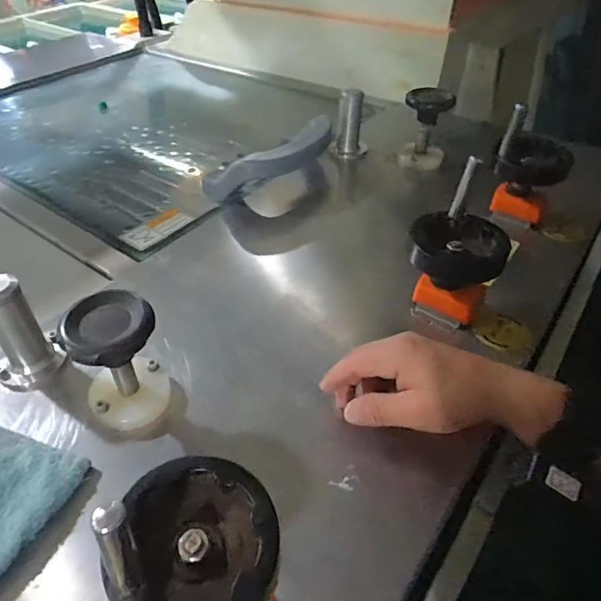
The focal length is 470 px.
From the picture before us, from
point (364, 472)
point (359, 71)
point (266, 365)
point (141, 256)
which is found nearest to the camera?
point (364, 472)

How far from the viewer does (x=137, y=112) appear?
1011mm

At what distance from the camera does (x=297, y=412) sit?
433 millimetres

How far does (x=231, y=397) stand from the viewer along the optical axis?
43.7cm

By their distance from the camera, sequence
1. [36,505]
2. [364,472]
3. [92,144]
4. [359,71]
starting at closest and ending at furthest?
[36,505] < [364,472] < [92,144] < [359,71]

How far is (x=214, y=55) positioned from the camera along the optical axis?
1243 mm

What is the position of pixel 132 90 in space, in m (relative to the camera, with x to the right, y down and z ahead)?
(-0.400, -0.497, 1.072)

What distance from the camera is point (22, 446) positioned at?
0.383 meters

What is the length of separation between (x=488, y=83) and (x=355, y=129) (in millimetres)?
366

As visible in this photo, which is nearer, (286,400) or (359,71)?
(286,400)

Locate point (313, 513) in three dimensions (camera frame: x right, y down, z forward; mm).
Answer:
(8, 164, 368)

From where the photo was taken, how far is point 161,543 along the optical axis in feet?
0.881

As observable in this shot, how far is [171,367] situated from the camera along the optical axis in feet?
1.531

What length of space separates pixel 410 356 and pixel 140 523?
9.00 inches

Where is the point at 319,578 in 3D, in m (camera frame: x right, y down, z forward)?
(0.012, 0.195, 0.337)

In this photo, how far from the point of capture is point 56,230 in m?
0.641

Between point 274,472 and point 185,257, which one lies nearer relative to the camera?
point 274,472

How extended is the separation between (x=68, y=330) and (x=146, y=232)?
12.22 inches

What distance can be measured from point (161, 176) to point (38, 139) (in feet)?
1.006

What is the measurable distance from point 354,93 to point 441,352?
532 mm

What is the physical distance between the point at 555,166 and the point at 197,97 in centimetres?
80.4

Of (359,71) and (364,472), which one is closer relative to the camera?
(364,472)

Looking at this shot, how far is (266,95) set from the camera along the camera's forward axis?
41.12 inches
